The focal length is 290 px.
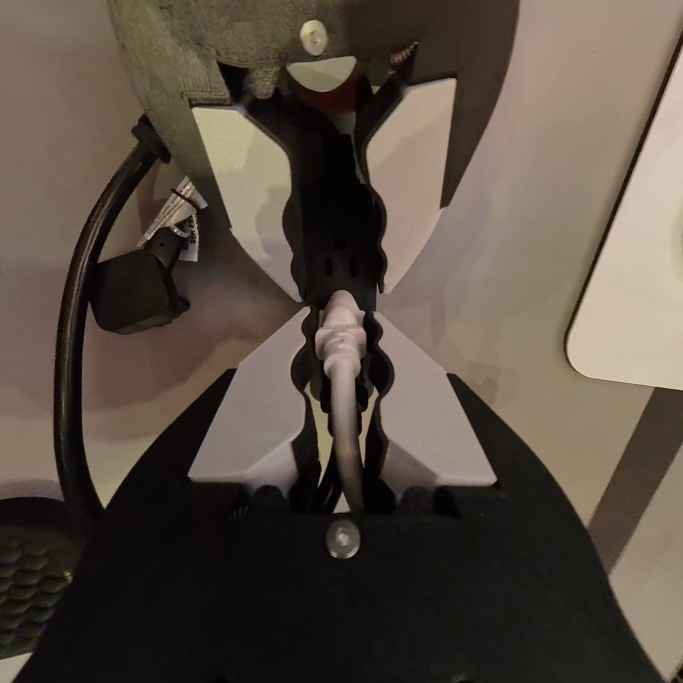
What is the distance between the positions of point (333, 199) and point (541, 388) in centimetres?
19.1

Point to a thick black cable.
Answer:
[74, 332]

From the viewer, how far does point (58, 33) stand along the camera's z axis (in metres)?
0.135

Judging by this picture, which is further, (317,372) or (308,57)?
(317,372)

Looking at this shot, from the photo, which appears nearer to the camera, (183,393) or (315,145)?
(315,145)

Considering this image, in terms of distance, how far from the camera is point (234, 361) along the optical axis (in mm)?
186

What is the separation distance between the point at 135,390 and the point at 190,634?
0.186 m

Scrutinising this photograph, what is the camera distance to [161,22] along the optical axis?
0.067m

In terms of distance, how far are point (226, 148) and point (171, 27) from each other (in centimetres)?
2.6

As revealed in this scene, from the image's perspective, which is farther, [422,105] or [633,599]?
[633,599]

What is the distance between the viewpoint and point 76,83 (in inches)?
5.55

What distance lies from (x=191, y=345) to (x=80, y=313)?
0.225ft

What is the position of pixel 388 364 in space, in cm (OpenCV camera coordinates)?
(1.6, 0.8, 9.7)

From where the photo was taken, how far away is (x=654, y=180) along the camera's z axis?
16.6cm

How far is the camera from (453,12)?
67 millimetres

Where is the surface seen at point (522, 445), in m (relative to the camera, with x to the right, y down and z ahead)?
(0.045, 0.026, 0.071)

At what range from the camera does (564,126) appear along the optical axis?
0.522ft

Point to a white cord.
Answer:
(345, 425)

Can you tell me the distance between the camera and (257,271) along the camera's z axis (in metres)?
0.171

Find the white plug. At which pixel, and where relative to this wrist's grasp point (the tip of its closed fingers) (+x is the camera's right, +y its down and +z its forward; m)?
(340, 332), offset (-0.001, 0.011, -0.033)
